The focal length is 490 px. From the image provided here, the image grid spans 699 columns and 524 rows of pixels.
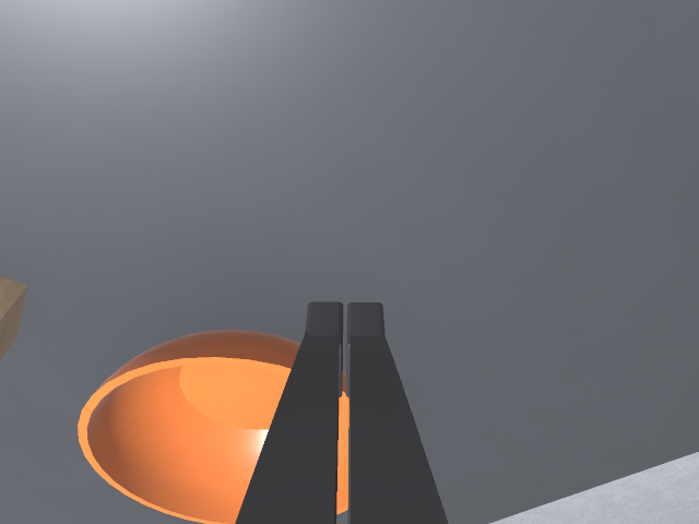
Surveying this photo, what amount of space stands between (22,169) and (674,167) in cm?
19.2

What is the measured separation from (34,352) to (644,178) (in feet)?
0.742

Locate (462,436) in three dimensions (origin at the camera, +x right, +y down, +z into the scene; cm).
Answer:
(5.3, 8.1, 22.9)

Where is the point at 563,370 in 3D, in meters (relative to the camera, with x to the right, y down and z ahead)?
(0.087, 0.044, 0.200)

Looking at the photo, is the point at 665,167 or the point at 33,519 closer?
the point at 665,167

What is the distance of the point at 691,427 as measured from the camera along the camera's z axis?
22.4cm

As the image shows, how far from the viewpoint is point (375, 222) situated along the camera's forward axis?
15.7cm

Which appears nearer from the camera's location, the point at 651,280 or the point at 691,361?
the point at 651,280

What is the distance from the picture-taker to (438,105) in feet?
0.438

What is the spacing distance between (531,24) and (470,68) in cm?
1.7

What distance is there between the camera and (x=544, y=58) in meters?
0.126

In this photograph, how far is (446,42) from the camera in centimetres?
12.4

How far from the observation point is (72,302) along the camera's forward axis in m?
0.179

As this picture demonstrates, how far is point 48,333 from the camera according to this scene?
0.189 meters

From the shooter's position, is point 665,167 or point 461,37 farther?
point 665,167

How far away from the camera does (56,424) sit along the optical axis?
0.739 feet
